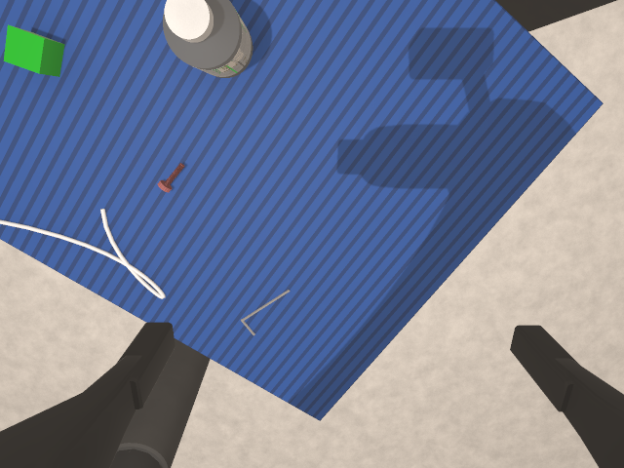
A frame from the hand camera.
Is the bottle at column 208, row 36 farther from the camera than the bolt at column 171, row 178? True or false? False.
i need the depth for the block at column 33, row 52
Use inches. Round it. 14 inches.
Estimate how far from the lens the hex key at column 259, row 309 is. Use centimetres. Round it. 46 centimetres.
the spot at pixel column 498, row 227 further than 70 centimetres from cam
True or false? True.
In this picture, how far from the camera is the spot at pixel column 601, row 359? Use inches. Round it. 63 inches.
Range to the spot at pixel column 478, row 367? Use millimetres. 1595 millimetres.
